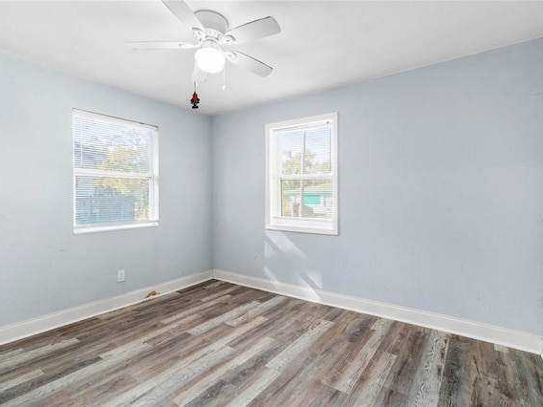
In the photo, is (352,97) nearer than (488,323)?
No

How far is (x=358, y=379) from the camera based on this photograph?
2012mm

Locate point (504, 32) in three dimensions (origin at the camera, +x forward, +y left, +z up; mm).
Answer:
(2187, -1748, 1281)

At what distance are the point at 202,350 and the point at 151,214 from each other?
196cm

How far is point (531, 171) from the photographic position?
230 cm

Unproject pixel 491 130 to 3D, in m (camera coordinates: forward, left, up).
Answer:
(2.45, -1.85, 0.61)

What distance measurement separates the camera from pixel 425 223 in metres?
2.77

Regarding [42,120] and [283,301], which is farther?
[283,301]

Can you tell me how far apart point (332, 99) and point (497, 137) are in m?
1.63

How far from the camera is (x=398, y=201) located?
9.58ft

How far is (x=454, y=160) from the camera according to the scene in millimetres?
2618

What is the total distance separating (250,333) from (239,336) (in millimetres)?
110

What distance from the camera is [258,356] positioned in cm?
231

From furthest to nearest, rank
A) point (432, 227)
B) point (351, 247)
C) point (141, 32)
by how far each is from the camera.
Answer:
point (351, 247), point (432, 227), point (141, 32)

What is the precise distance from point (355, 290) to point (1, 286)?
10.7 ft

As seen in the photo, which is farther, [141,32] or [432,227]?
[432,227]

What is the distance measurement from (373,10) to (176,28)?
1365 mm

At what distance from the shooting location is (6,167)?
101 inches

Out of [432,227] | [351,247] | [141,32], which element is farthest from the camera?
[351,247]

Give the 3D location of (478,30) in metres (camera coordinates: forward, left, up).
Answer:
(2.15, -1.53, 1.28)

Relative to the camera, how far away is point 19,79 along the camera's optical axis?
2626 millimetres

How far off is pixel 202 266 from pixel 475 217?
340cm

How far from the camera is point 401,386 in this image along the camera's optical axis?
193 cm
